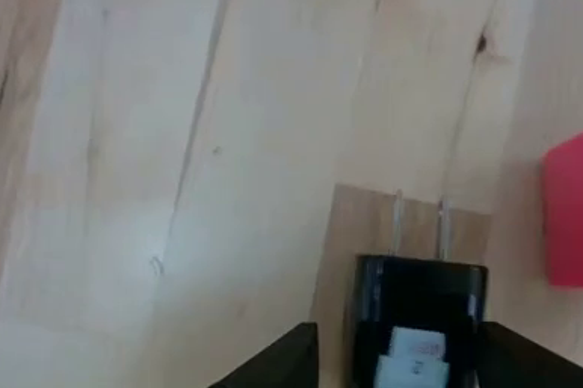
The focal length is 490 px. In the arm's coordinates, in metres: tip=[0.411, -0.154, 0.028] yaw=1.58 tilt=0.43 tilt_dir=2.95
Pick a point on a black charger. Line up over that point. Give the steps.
Black charger: at (420, 338)
Spot straight below the gripper: (401, 343)
Error right in the picture ≈ 0.005 m
Error up in the picture ≈ 0.002 m
Picture right, in the arm's axes = (cos(yaw), sin(yaw)) = (cos(1.58), sin(1.58)) = (-0.009, 1.000)
Picture up, in the arm's axes = (-sin(yaw), cos(yaw)) = (-1.000, -0.009)
Move = error right * picture right + error up * picture up = 0.005 * (-0.009, 1.000) + 0.002 * (-1.000, -0.009) = (-0.002, 0.005) m
Goal = tip + move = (0.411, -0.154) + (-0.002, 0.005) = (0.409, -0.149) m
Distance to move = sqrt((-0.002)^2 + 0.005^2) = 0.005 m
Lined up to begin with (within 0.02 m)? 0.005 < 0.02, so yes
